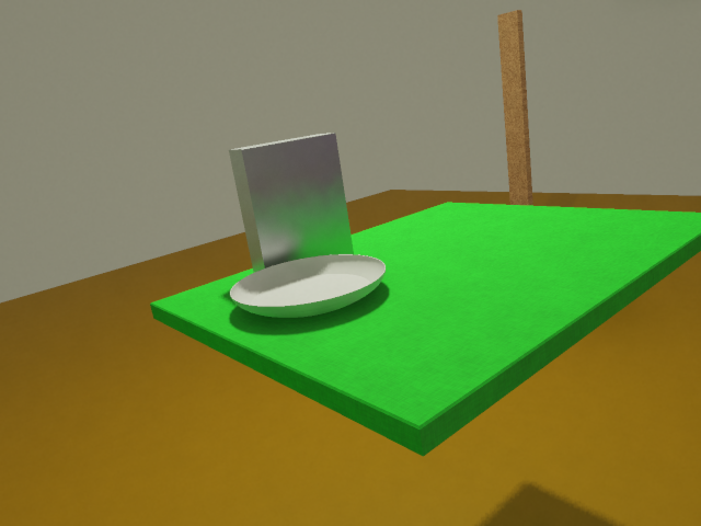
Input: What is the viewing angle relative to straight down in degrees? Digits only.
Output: 74
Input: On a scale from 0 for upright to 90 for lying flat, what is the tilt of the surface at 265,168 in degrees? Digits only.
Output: 0
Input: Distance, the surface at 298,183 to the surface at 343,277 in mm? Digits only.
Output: 189
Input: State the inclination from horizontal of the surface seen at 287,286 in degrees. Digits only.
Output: 1
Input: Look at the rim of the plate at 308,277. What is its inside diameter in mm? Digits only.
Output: 228
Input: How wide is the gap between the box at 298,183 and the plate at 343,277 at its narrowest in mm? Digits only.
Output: 29
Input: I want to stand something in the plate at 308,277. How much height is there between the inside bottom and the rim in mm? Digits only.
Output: 25
